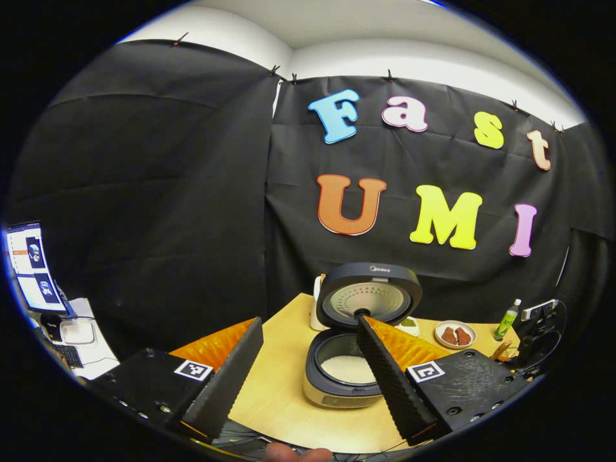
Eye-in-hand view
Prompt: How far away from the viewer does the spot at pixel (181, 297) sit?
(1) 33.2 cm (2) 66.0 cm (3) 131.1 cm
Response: 2

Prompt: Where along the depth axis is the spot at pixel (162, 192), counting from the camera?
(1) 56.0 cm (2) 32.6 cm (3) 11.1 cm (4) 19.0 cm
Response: 1

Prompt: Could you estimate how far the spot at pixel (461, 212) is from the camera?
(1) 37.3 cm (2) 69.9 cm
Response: 2

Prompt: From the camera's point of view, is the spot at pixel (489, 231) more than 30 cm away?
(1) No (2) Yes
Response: 2

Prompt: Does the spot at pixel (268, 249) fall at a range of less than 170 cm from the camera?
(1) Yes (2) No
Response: 1

